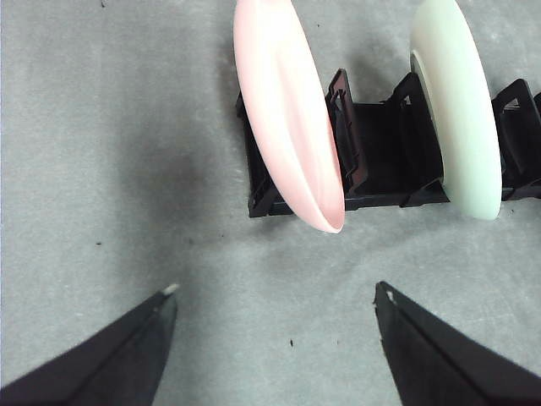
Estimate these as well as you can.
real distance the surface at 128,328 to the surface at 431,183 - 353 millimeters
straight-line distance the surface at 325,256 to the surface at 277,53 - 184 millimeters
distance camera to the surface at 431,183 - 386 millimeters
the surface at 405,321 distance from the surface at 25,364 - 291 millimeters
nearer to lens (the surface at 277,53 / the surface at 128,328) - the surface at 128,328
distance camera to the surface at 325,256 - 361 millimeters
camera-nearest of the surface at 405,321 and the surface at 253,361 - the surface at 405,321
